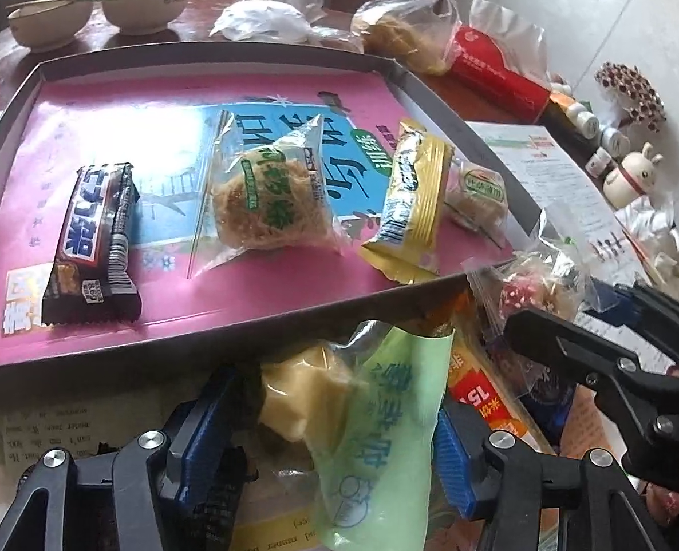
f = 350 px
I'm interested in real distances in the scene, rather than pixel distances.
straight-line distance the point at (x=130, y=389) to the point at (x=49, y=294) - 4.7 centimeters
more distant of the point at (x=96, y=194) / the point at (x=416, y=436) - The point at (x=96, y=194)
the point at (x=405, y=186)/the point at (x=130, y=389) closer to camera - The point at (x=130, y=389)
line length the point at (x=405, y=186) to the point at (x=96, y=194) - 14.1 centimeters
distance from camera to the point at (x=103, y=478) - 6.0 centimeters
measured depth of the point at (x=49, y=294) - 9.7 centimeters
